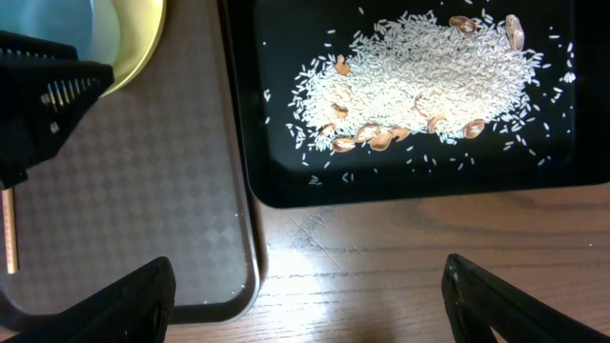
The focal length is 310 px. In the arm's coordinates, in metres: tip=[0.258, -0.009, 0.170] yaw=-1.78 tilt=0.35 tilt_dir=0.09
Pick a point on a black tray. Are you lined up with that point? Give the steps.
Black tray: at (289, 24)
Where the gripper would land: (324, 192)
Offset right in the image ≈ -0.031 m
Offset up in the image ≈ 0.143 m
Image right, in the arm's axes = (cos(yaw), sin(yaw)) = (cos(-1.78), sin(-1.78)) = (-0.208, -0.978)
Image up, in the arm's axes = (-sin(yaw), cos(yaw)) = (0.978, -0.208)
Move = offset right × image right + offset up × image up = -0.031 × (-0.208, -0.978) + 0.143 × (0.978, -0.208) = (0.146, 0.001) m
Goal = tip + move = (0.258, -0.009) + (0.146, 0.001) = (0.404, -0.008) m
Length of the move = √(0.146² + 0.001²) = 0.146 m
Lined up (within 0.02 m)? 0.146 ≥ 0.02, so no
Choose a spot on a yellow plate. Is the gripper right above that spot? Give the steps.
Yellow plate: at (140, 13)
Where the gripper would land: (324, 192)
Offset right in the image ≈ -0.161 m
Offset up in the image ≈ 0.154 m
Image right, in the arm's axes = (cos(yaw), sin(yaw)) = (cos(-1.78), sin(-1.78)) = (-0.208, -0.978)
Image up, in the arm's axes = (-sin(yaw), cos(yaw)) = (0.978, -0.208)
Move = offset right × image right + offset up × image up = -0.161 × (-0.208, -0.978) + 0.154 × (0.978, -0.208) = (0.184, 0.125) m
Goal = tip + move = (0.258, -0.009) + (0.184, 0.125) = (0.442, 0.116) m
Length of the move = √(0.184² + 0.125²) = 0.222 m
Lined up (within 0.02 m)? 0.222 ≥ 0.02, so no
